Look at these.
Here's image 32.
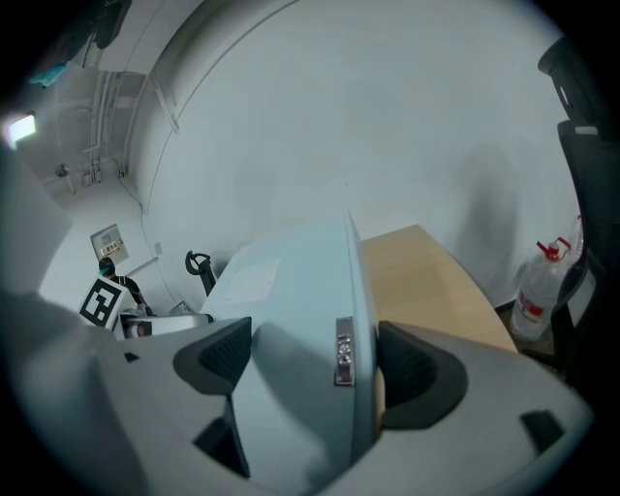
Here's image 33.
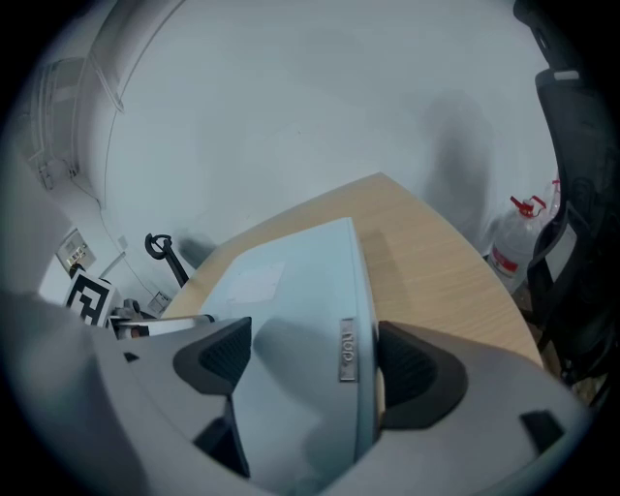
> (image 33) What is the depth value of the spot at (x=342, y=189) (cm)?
I'd say 52.1 cm.
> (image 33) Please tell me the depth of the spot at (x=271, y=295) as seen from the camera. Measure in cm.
Close to 12.0 cm.
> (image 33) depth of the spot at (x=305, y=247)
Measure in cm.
Close to 14.3 cm.
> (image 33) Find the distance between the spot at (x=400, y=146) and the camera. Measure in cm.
That's 41.5 cm.
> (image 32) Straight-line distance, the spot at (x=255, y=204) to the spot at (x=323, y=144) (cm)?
Approximately 46.0 cm.
